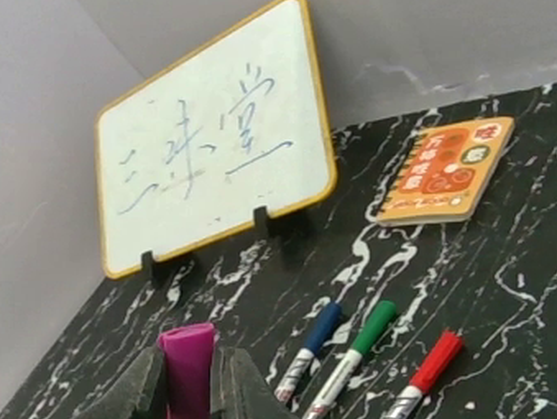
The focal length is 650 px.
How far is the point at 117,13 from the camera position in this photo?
2.626 ft

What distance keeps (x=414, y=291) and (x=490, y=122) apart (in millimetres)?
162

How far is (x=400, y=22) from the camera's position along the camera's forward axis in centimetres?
60.1

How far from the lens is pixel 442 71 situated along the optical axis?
610 mm

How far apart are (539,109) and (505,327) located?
0.689 ft

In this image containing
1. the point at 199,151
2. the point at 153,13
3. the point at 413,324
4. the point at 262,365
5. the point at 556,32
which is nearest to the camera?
the point at 413,324

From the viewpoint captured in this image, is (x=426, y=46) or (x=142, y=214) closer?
(x=426, y=46)

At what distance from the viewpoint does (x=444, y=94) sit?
61.8 centimetres

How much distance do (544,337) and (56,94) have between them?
2.091 ft

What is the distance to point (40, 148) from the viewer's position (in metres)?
0.77

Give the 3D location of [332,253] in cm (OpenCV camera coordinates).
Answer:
(4.3, 3.7, 53.4)

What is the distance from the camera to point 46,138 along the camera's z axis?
2.555 feet

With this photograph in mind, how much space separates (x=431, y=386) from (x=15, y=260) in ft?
1.81

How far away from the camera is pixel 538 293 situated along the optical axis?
1.252ft

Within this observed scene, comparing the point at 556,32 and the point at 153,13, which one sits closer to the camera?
the point at 556,32

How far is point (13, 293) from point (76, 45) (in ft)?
1.04

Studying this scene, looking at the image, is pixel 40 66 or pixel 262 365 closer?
pixel 262 365

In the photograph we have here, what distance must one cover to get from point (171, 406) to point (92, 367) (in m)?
0.54

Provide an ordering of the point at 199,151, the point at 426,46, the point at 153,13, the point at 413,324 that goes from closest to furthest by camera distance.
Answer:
the point at 413,324, the point at 426,46, the point at 199,151, the point at 153,13

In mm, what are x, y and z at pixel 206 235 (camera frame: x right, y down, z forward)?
(-70, 26, 624)

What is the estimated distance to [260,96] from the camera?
0.63m

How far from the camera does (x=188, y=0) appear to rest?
72.3 centimetres

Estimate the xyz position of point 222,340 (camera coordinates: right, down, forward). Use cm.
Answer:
(-4.7, 11.0, 53.1)
